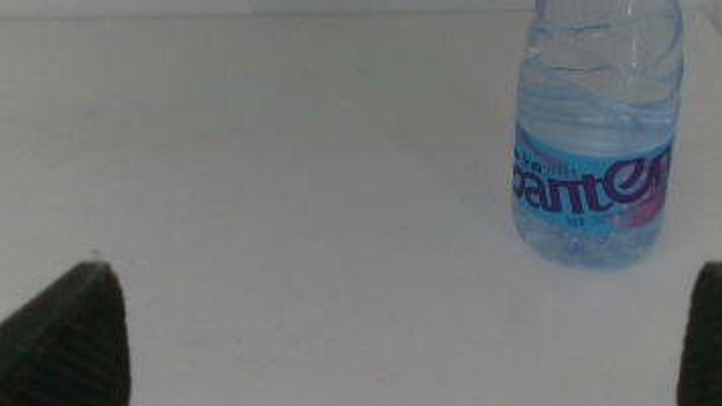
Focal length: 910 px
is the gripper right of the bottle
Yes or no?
no
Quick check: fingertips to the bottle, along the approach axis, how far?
about 24 centimeters
